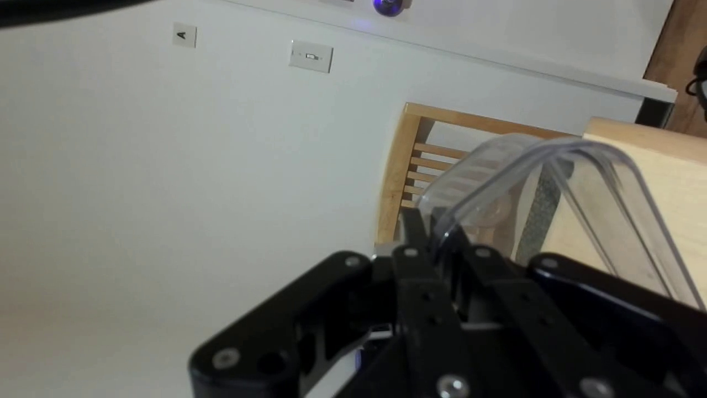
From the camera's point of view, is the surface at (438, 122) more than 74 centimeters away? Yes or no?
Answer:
Yes.
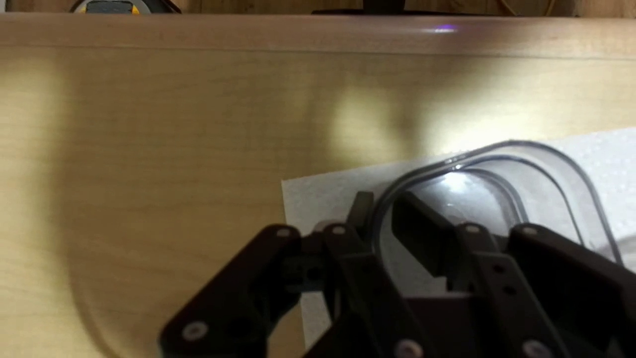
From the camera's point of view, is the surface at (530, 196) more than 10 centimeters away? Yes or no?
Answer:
Yes.
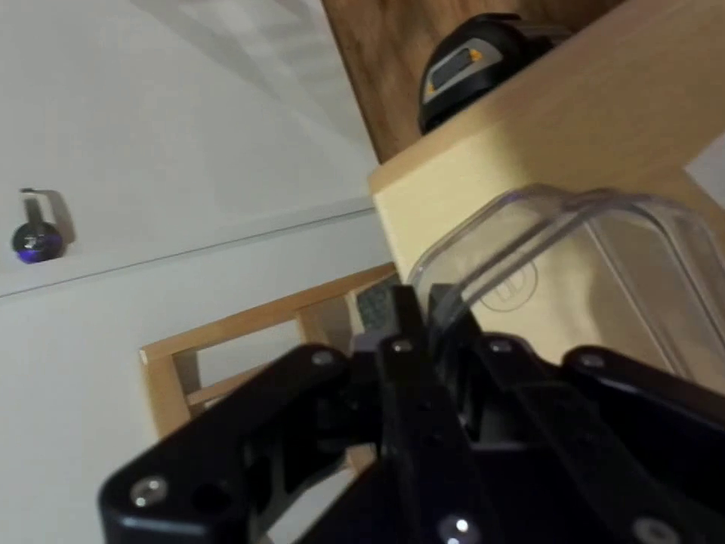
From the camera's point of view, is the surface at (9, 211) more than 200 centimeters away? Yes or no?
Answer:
No.
